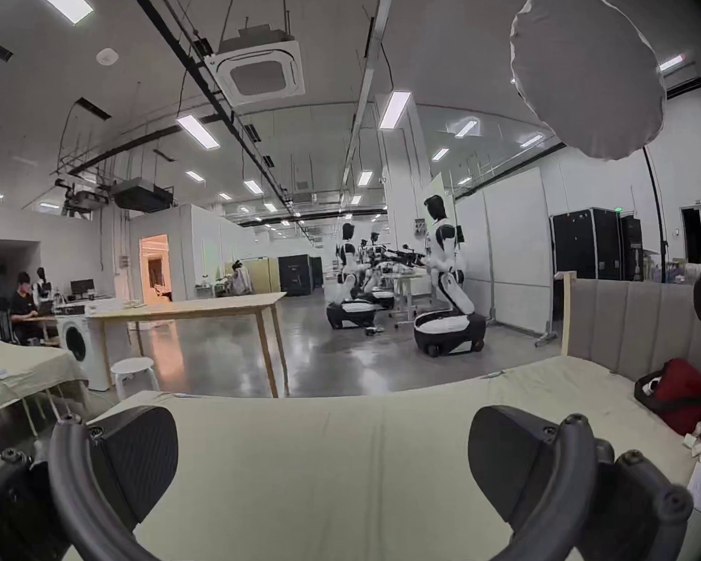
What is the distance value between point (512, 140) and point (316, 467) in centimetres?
1013.0

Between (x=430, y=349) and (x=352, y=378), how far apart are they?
80.3 cm

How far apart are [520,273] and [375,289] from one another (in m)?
3.235

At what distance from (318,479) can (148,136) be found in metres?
5.497

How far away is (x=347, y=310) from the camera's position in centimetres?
365.0

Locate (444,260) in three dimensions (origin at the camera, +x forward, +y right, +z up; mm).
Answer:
(2279, 869, 180)

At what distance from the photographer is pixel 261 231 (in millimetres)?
8152

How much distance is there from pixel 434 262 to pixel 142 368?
2.384 m

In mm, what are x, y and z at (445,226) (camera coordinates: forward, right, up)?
(2274, 890, 499)

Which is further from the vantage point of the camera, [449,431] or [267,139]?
[267,139]

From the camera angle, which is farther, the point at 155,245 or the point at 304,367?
the point at 155,245

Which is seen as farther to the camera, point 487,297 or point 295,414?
point 487,297

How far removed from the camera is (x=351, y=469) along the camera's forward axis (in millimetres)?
507

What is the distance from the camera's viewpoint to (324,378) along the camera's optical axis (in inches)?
85.88

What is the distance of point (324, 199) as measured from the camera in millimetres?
8919

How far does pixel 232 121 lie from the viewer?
143.08 inches

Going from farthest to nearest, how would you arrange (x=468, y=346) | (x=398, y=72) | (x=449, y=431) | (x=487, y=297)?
(x=398, y=72), (x=487, y=297), (x=468, y=346), (x=449, y=431)

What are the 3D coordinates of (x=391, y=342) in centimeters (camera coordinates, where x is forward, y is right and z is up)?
(300.8, 49.4, -73.1)

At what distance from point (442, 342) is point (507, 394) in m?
1.592

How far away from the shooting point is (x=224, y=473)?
1.525 feet

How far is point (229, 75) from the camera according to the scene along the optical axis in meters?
2.120

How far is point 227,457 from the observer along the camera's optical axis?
0.529 metres

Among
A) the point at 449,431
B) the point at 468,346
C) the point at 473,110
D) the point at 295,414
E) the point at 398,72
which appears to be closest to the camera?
the point at 449,431
